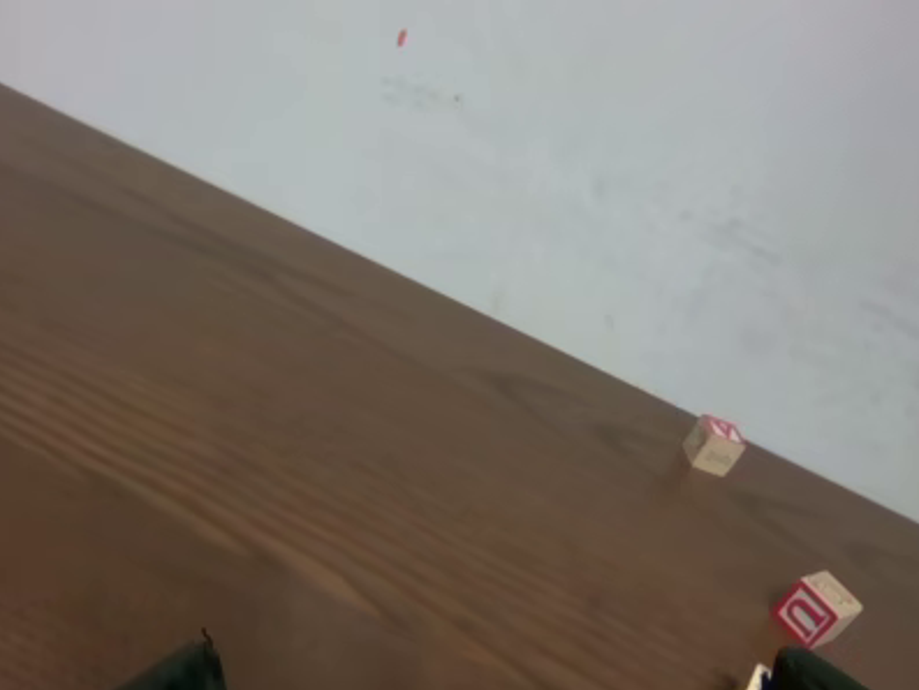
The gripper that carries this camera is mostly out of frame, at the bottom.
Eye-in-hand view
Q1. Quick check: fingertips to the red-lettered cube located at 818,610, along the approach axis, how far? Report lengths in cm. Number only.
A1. 26

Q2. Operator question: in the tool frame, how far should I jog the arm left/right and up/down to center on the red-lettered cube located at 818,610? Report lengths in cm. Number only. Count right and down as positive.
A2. (18, 21)

